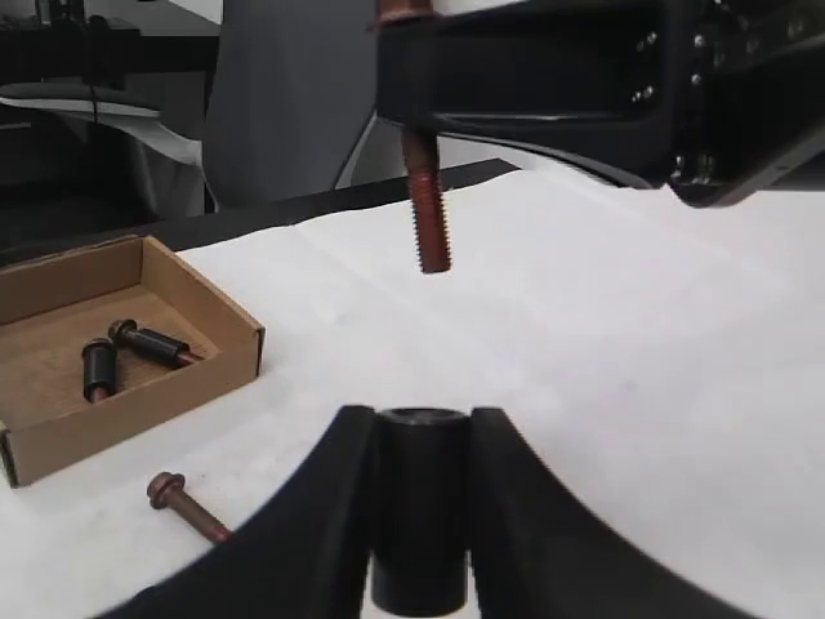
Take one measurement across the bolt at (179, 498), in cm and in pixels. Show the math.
Physical size ≈ 4.4 cm
Edge pixels: (151, 481), (224, 525)
Apparent size = √((224 − 151)² + (525 − 481)²) = 85 px
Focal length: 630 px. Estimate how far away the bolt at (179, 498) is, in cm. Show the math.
Depth = focal length × physical size ÷ apparent size = 630 × 4.4 ÷ 85 = 32.6 cm
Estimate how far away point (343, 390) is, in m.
0.430
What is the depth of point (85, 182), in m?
2.046
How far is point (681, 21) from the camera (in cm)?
13.9
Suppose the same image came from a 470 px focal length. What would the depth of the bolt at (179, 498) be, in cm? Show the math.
Depth = focal length × physical size ÷ apparent size = 470 × 4.4 ÷ 85 = 24.3 cm
